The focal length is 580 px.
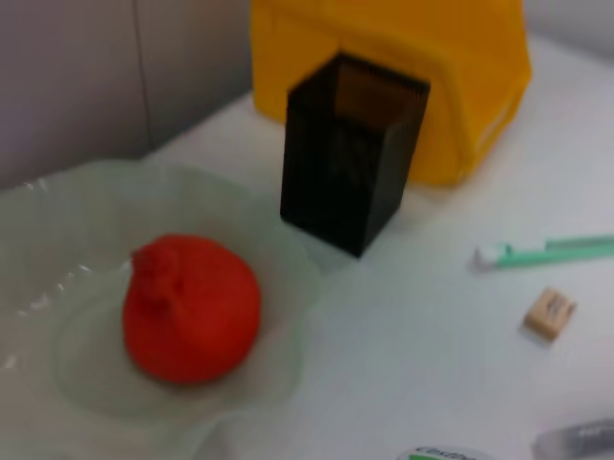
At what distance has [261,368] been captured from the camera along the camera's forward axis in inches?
13.03

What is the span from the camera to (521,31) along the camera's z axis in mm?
487

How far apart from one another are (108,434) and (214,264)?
106 mm

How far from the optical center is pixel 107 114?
0.497 metres

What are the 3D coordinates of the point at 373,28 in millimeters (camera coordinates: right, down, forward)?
(51, -143, 410)

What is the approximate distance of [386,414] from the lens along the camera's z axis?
1.111 ft

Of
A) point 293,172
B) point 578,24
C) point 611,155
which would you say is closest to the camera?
point 293,172

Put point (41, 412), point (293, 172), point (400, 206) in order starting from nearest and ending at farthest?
point (41, 412) → point (293, 172) → point (400, 206)

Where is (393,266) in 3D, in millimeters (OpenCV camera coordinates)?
(67, 25, 421)

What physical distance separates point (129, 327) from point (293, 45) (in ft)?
0.858

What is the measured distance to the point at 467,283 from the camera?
41.6cm

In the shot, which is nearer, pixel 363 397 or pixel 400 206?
pixel 363 397

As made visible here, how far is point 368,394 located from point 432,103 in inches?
8.29

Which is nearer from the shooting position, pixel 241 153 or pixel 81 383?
pixel 81 383

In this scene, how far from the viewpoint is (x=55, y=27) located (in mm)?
415

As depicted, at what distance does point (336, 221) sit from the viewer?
16.20 inches

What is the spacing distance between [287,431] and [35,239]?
7.58 inches

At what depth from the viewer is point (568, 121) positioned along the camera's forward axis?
0.575 meters

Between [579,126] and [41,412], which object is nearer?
[41,412]

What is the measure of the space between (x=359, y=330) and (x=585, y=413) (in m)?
0.141

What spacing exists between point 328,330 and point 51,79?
0.272 meters

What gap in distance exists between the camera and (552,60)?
0.658m

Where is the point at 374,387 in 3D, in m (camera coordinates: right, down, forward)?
(0.044, 0.093, 0.350)
